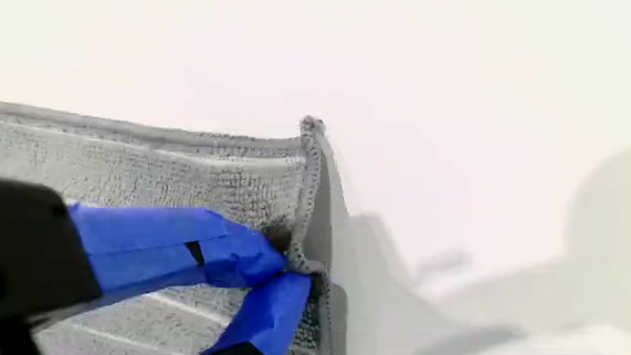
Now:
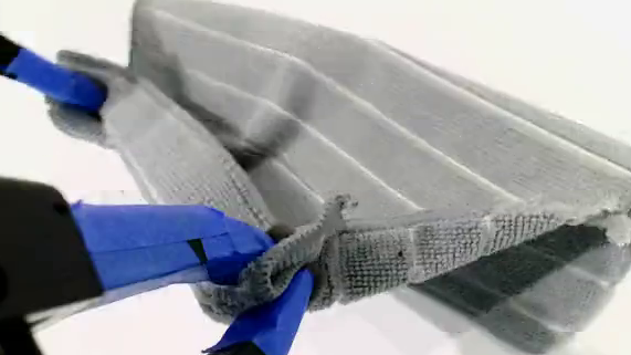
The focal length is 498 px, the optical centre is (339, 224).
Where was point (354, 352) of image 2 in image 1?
out of view
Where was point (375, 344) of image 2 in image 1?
out of view
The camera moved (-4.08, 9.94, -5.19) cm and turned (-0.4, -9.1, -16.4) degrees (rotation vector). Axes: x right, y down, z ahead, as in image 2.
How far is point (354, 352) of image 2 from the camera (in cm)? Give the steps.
In image 1: out of view, so can't triangulate
Estimated depth ≈ 27.8 cm
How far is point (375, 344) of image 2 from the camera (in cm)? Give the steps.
In image 1: out of view, so can't triangulate
Estimated depth ≈ 27.0 cm
